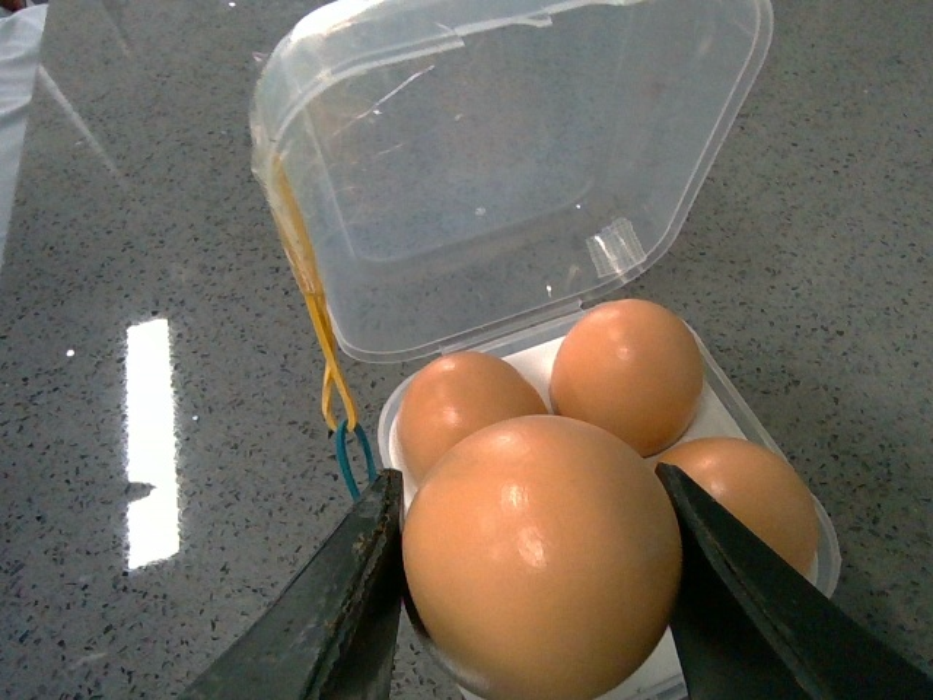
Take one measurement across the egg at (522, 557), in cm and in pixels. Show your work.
Actual span ~ 3.8 cm
Edges: (403, 557), (681, 557)
Apparent span = 681 - 403 = 278 px
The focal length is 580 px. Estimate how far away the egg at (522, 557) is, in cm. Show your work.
Distance from the camera = focal length * actual span / apparent span = 580 * 3.8 / 278 = 7.9 cm
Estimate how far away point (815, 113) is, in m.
0.30
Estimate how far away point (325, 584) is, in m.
0.07
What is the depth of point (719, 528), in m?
0.08
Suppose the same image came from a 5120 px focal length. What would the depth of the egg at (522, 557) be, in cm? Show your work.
Distance from the camera = focal length * actual span / apparent span = 5120 * 3.8 / 278 = 70.0 cm
